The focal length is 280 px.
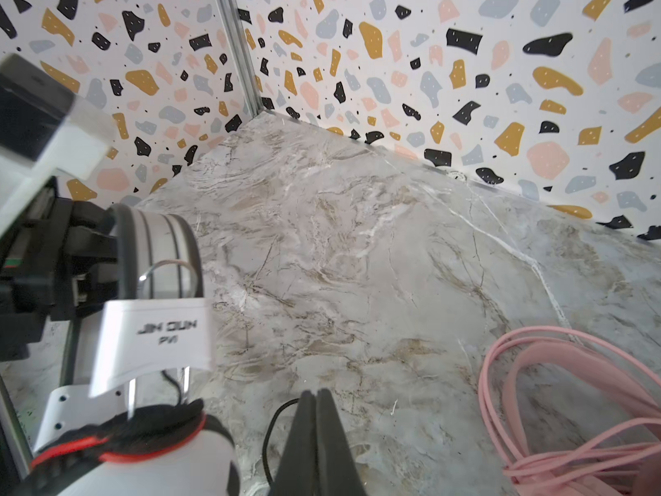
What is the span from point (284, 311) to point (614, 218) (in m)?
0.542

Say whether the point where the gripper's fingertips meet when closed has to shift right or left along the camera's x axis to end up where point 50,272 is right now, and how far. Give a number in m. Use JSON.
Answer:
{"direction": "left", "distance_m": 0.144}

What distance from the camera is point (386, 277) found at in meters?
0.432

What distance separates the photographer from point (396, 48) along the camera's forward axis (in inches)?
19.51

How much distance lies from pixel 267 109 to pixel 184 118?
0.234 meters

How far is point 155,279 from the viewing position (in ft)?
0.402

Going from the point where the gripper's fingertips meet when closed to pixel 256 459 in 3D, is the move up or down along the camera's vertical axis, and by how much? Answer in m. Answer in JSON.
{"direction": "down", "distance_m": 0.173}

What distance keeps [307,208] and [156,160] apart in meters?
0.417

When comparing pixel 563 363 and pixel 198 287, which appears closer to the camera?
pixel 198 287

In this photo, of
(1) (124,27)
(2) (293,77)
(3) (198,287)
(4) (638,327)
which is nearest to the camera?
(3) (198,287)

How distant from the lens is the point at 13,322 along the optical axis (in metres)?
0.141

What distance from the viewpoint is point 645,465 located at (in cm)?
26.6

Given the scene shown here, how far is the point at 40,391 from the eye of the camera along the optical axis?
1.207ft

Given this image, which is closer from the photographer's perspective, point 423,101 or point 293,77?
point 423,101

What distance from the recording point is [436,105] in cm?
52.0

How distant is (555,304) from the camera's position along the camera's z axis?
1.283 ft

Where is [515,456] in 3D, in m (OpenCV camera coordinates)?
(0.167, 0.177, 0.263)

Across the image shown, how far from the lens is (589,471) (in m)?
0.233

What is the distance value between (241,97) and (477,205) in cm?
66.0

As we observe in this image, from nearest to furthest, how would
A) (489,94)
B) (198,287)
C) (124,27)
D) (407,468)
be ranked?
(198,287)
(407,468)
(489,94)
(124,27)

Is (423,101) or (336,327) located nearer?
(336,327)

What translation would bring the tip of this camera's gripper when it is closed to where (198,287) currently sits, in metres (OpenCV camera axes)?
(-0.059, -0.032, 0.038)

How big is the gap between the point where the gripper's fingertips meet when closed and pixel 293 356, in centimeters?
29.6

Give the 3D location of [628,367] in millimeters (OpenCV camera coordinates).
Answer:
(343, 129, 342)

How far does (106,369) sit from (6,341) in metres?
0.100

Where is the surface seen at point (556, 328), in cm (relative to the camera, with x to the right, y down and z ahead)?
(26.4, 8.8, 34.2)

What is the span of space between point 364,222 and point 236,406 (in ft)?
1.075
